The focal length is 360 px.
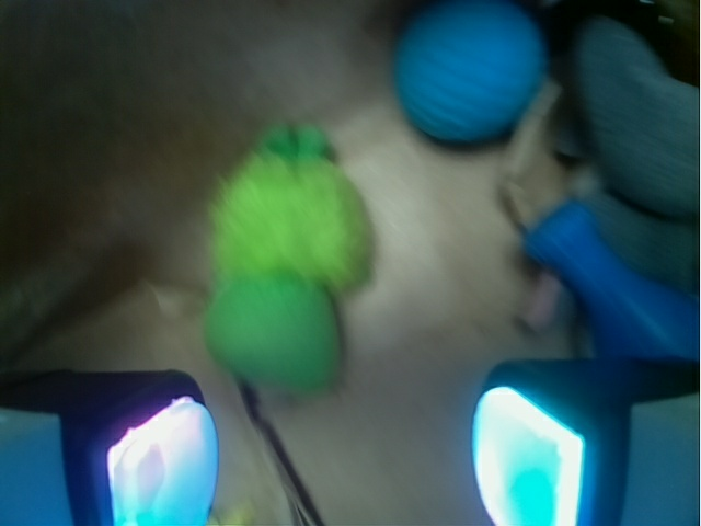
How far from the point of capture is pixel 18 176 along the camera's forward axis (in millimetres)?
89

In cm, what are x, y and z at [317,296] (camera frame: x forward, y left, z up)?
(9.5, 0.4, -0.7)

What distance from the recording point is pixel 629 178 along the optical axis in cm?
8.1

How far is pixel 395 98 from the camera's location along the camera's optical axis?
11.8 cm

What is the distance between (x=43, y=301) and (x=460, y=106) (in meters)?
0.149

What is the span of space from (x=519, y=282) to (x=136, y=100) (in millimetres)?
125

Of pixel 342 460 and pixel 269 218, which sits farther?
pixel 342 460

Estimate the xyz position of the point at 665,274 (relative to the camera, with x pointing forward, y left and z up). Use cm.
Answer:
(8.5, -8.5, -0.2)

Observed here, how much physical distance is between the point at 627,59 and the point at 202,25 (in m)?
0.102

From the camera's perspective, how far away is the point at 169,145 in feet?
0.356

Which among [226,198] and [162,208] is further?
[162,208]

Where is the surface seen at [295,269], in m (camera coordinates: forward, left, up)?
(0.091, 0.010, 0.000)

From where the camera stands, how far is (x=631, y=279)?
0.279 feet

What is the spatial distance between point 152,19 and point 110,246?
7.2 centimetres

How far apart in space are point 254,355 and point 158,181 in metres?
0.066

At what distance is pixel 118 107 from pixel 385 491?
5.49 inches

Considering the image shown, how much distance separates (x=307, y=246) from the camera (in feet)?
0.298

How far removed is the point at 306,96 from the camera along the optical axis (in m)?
0.114

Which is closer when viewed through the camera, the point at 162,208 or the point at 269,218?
the point at 269,218

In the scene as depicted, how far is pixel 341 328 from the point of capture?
0.384 ft

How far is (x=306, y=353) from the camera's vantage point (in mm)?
93
